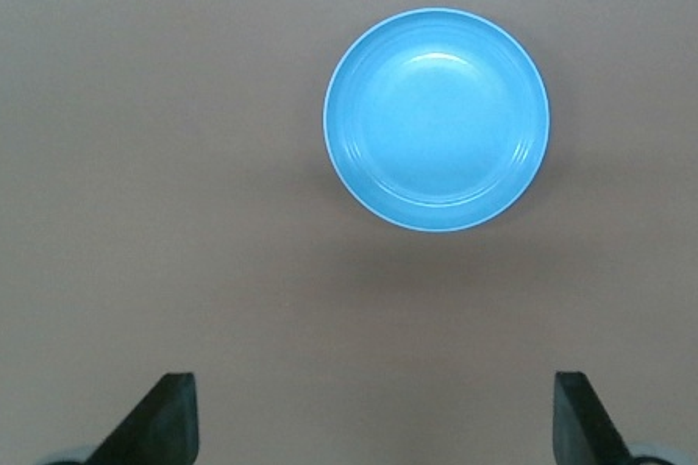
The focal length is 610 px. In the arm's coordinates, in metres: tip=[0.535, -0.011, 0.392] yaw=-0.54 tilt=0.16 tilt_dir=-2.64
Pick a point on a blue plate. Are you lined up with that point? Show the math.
Blue plate: at (436, 106)
Spot straight below the gripper: (439, 126)
Gap right in the picture ≈ -0.002 m
Gap up in the picture ≈ 0.017 m
Picture right, in the arm's axes = (cos(yaw), sin(yaw)) = (cos(-0.54), sin(-0.54)) = (0.858, -0.514)
Picture up, in the arm's axes = (-sin(yaw), cos(yaw)) = (0.514, 0.858)
Move = gap right · picture right + gap up · picture up = -0.002 · (0.858, -0.514) + 0.017 · (0.514, 0.858) = (0.007, 0.016) m
Target = tip + move = (0.535, -0.011) + (0.007, 0.016) = (0.542, 0.005) m
Distance to move = √(0.007² + 0.016²) = 0.017 m
Lined up (within 0.02 m)? 0.017 < 0.02, so yes
